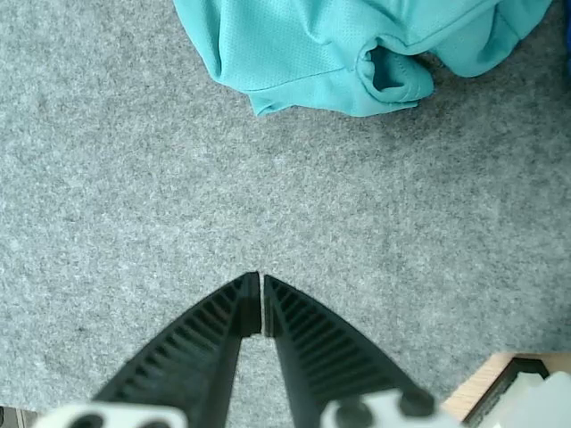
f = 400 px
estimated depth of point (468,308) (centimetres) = 20.9
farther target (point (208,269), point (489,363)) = point (208,269)
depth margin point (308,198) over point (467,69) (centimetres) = 4.8
